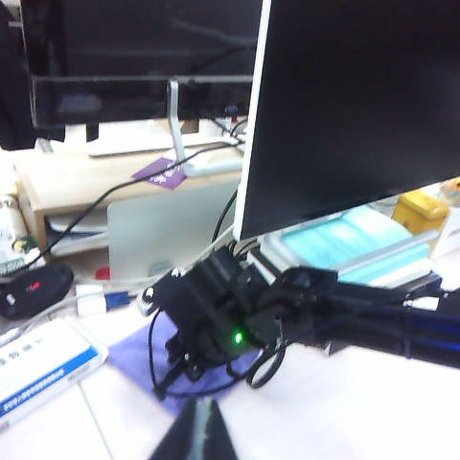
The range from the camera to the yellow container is 835 mm.
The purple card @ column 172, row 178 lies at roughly 784 mm from the camera.
